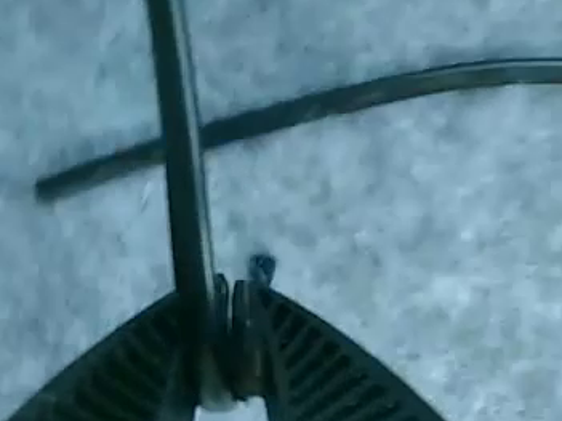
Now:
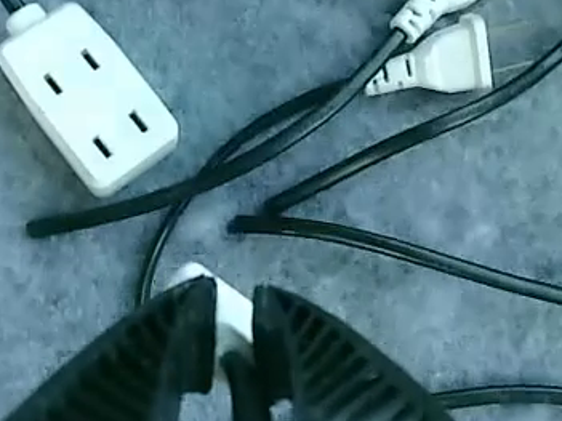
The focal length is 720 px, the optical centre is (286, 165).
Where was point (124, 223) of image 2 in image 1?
out of view
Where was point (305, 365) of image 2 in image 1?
on the gripper
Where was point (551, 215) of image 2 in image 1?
out of view
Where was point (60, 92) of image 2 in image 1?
out of view
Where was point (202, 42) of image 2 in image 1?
out of view
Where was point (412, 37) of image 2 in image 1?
out of view
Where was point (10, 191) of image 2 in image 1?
out of view
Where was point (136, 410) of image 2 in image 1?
on the gripper
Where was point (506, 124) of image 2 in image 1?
out of view
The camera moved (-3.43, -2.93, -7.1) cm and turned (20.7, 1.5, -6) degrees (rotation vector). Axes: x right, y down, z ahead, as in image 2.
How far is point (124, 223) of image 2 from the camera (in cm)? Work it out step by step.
Match in image 1: out of view, so can't triangulate
Depth by eye ≈ 20.8 cm
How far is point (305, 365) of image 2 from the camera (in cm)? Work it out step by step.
Match in image 1: it moves with the camera, so can't triangulate
Depth by eye ≈ 10.5 cm
